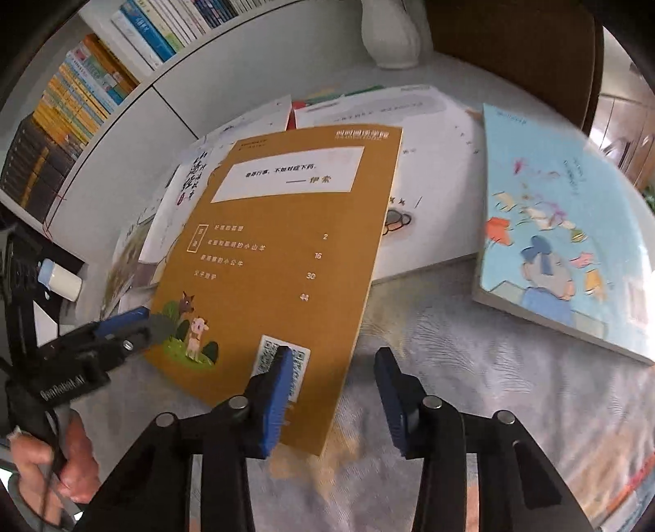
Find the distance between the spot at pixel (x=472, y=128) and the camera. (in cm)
17.1
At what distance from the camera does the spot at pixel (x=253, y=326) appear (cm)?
14.3
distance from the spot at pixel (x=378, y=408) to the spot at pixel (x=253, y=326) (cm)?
8.4
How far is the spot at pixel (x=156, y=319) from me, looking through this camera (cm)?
15.1
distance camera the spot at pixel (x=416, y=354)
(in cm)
12.6
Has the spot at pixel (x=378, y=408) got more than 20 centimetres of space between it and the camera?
no
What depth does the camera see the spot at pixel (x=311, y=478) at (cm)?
11.3
